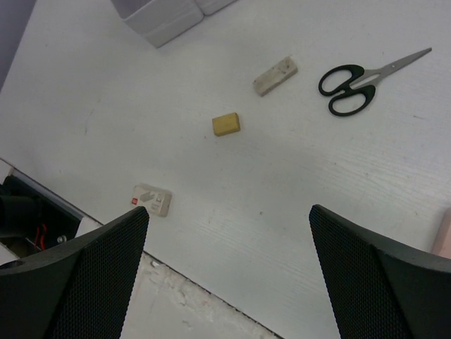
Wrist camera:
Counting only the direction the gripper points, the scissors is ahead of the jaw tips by 8 inches.
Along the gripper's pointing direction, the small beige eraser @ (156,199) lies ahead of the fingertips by 5 inches.
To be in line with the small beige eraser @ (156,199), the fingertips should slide 4 inches to the left.
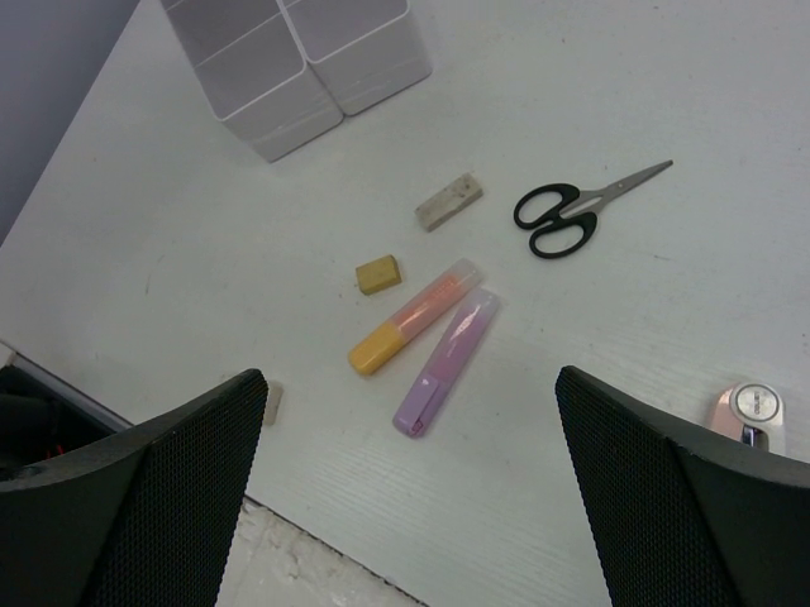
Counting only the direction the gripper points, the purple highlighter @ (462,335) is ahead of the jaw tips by 5 inches.
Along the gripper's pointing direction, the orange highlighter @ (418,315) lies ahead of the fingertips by 6 inches.
